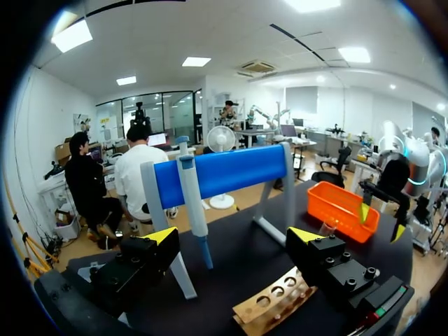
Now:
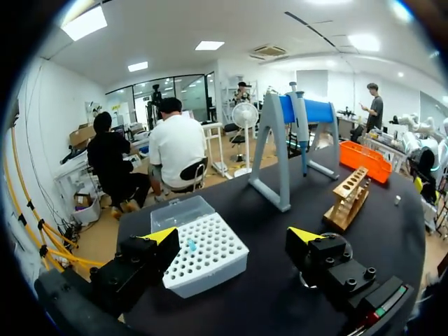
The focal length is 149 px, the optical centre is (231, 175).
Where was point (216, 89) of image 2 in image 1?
[203, 106]
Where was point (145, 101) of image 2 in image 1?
[132, 117]
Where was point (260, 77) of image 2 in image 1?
[248, 94]
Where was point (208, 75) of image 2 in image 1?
[198, 92]
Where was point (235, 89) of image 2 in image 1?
[221, 108]
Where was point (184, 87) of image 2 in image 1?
[174, 102]
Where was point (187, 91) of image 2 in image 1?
[177, 107]
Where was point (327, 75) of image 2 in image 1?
[316, 91]
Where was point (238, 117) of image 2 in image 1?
[213, 142]
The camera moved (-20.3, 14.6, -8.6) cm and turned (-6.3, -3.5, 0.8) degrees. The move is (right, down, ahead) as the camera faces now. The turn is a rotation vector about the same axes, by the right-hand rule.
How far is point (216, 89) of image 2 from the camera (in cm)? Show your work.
Same point in image 1: (203, 106)
Lens distortion: too large to triangulate
Estimated depth ≈ 442.6 cm
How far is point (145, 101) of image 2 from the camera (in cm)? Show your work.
Same point in image 1: (132, 117)
Lens distortion: too large to triangulate
Estimated depth ≈ 436.0 cm
